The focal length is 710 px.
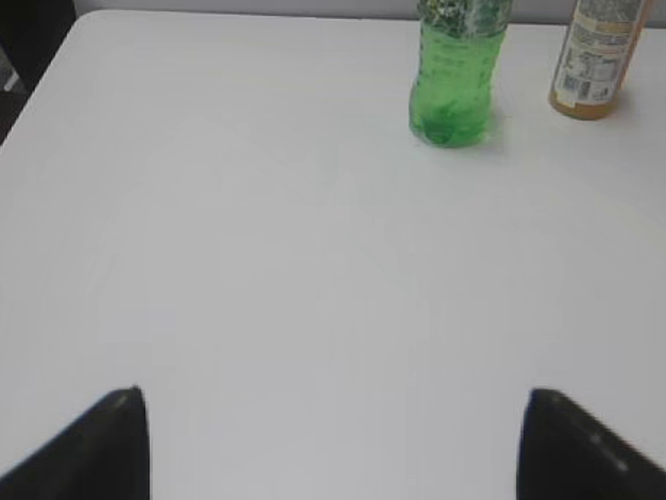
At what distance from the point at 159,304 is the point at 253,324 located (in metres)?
0.064

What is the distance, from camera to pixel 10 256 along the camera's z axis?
48.2 centimetres

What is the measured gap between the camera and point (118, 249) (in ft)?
1.603

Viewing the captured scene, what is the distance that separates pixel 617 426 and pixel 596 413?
0.012 m

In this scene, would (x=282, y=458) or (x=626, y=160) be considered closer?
(x=282, y=458)

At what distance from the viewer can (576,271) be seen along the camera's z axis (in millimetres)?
481

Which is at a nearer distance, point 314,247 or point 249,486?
point 249,486

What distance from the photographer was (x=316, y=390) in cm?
41.2

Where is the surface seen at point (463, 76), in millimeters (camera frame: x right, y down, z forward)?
(95, -127, 527)

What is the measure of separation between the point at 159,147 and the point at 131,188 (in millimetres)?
51

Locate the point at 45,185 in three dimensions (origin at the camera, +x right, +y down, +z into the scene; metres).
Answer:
(-0.215, -0.048, 0.534)

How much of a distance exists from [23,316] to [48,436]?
9.3 centimetres

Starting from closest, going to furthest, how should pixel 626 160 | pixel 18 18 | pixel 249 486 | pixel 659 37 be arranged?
pixel 249 486, pixel 626 160, pixel 659 37, pixel 18 18

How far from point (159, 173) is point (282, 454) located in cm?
25.6

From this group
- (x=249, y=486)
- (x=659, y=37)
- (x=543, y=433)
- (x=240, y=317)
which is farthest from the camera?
(x=659, y=37)

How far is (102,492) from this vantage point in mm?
96

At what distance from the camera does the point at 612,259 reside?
0.489 m

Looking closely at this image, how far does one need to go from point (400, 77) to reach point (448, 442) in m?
0.362

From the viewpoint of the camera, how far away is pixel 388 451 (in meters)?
0.386

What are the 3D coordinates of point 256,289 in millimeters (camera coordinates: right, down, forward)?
(-50, 26, 464)

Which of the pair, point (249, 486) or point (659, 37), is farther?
point (659, 37)

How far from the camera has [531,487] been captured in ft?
0.374

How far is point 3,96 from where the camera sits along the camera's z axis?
1021 mm
